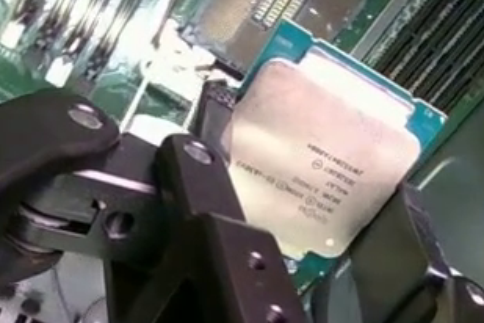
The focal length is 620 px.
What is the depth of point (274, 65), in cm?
13.7
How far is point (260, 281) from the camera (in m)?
0.09
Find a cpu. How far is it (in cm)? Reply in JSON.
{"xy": [334, 149], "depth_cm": 14.4}
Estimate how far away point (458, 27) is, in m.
0.23
